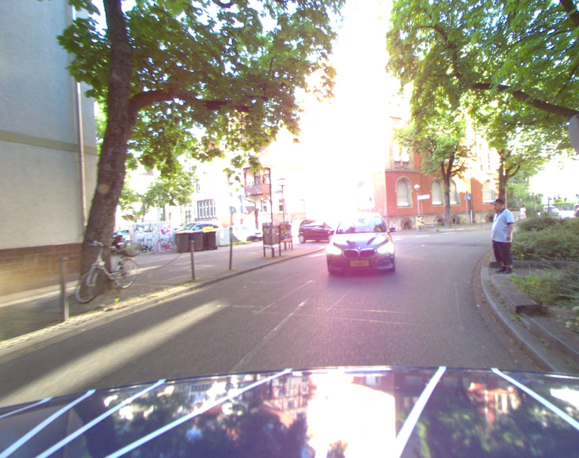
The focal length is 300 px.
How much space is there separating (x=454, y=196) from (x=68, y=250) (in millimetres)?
29124

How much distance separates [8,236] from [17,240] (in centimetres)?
20

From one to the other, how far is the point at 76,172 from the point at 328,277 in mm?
8489

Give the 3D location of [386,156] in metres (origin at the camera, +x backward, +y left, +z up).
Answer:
(-24.30, -8.43, 6.15)

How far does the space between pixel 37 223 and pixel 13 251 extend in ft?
2.92

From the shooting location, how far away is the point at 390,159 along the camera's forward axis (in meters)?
24.6

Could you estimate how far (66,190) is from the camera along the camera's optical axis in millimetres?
10316

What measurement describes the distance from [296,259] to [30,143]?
8624mm

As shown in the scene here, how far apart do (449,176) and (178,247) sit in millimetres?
20707

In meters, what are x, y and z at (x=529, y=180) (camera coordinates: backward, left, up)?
(-44.01, -40.83, 8.05)

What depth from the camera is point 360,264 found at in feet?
24.0

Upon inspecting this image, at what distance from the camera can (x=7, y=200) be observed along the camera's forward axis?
30.1 ft

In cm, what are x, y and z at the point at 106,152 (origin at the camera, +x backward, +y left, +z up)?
(-717, 378, 165)

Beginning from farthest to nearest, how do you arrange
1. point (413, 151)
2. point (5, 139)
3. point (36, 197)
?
point (413, 151) > point (36, 197) > point (5, 139)

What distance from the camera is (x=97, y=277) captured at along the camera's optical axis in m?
6.75

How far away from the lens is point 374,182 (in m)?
25.1

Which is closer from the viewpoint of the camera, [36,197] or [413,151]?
[36,197]

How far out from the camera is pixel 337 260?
292 inches

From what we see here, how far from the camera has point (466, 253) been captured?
10.5 meters

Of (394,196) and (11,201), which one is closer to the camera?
(11,201)

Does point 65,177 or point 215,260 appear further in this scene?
point 215,260

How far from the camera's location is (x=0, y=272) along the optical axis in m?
9.02

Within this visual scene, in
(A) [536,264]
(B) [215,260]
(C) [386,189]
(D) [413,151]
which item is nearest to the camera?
(A) [536,264]
